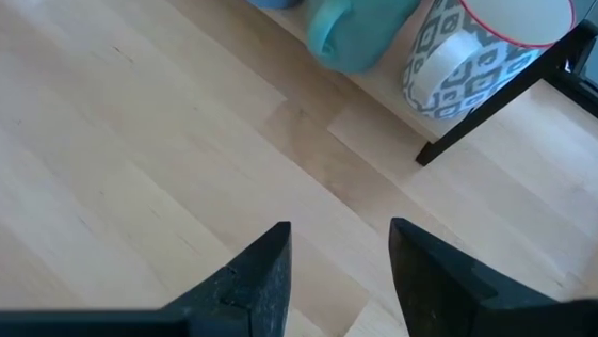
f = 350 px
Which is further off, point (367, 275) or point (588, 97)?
point (588, 97)

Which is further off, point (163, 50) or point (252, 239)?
point (163, 50)

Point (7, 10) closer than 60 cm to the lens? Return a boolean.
true

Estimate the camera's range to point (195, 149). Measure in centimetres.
30.5 cm

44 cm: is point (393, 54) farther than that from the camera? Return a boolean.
false

